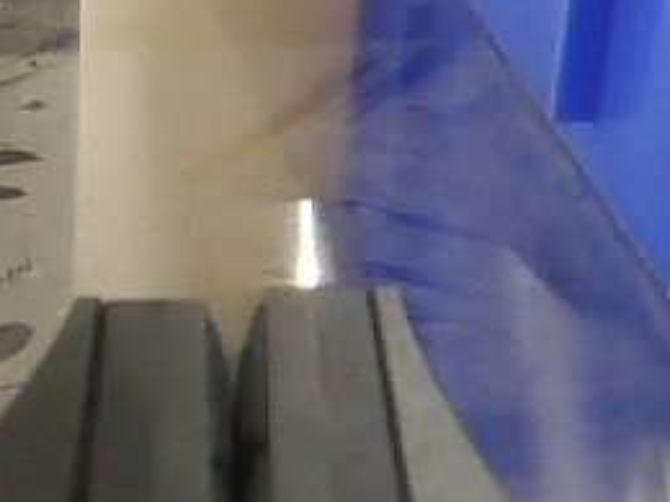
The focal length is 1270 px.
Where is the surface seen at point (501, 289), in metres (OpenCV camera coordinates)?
(0.032, 0.007, 0.257)

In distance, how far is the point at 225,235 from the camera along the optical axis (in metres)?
0.27

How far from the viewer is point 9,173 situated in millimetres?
279

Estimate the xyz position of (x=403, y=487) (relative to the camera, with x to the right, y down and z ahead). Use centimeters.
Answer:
(0.4, 1.5, 8.6)

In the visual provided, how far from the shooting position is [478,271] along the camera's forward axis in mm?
262

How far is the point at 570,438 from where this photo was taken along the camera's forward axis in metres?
0.23

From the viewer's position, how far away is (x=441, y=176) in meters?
0.29

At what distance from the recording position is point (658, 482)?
0.22 metres

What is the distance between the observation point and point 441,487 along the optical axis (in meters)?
0.09

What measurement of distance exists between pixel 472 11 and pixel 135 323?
0.908ft

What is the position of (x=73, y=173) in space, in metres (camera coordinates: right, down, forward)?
(-0.059, -0.017, 0.281)

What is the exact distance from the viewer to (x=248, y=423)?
94mm

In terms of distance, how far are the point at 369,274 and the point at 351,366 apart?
0.527ft

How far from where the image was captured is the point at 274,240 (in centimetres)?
26.6

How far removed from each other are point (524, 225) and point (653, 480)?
0.235 feet
